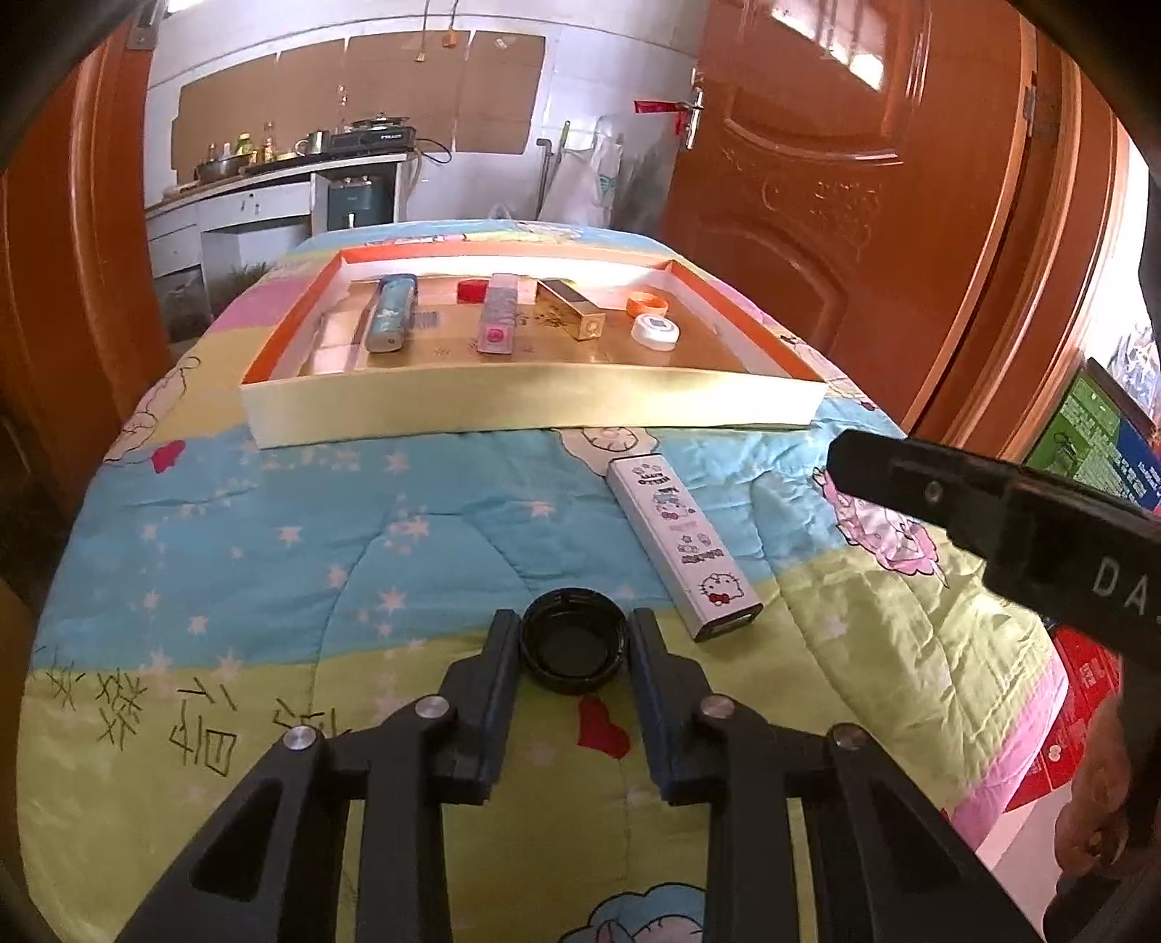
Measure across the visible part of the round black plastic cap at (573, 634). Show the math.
Real size ≈ 3.0 cm
Opposite edges: (571, 695), (575, 587)
Size in pixels = √((575 - 571)² + (695 - 587)²) = 108 px
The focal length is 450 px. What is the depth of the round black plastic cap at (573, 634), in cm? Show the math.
Distance from the camera = focal length × real size / size in pixels = 450 × 3.0 / 108 = 12.5 cm
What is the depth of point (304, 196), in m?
1.072
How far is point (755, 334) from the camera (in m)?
0.277
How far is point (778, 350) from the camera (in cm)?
25.8
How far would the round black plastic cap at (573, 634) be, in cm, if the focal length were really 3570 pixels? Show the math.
Distance from the camera = focal length × real size / size in pixels = 3570 × 3.0 / 108 = 99.2 cm
